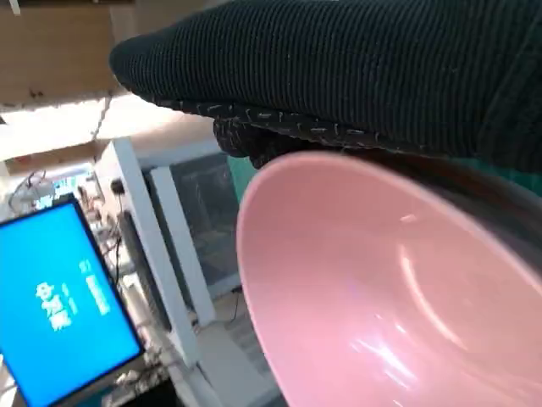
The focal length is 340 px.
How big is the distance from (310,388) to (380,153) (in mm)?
113

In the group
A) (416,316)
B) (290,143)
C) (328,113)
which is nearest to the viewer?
(328,113)

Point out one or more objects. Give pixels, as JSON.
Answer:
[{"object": "blue screen", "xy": [63, 306]}]

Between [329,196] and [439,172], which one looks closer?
[439,172]

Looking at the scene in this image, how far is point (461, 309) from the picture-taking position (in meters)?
0.119

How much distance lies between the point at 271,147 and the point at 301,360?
95mm

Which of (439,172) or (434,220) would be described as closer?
(439,172)

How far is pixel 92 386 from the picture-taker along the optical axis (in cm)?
72.8

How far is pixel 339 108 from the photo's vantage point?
0.198 feet

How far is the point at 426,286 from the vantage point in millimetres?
126

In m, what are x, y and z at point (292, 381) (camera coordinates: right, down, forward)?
(0.010, 0.076, 0.144)

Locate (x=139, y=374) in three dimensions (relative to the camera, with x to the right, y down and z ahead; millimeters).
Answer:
(-352, 463, 912)

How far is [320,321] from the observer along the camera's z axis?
0.143 meters

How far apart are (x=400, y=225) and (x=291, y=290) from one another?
5.0 cm

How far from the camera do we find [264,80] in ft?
0.213

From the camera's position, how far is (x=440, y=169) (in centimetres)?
7.1

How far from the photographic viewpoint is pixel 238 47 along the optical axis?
0.066 m
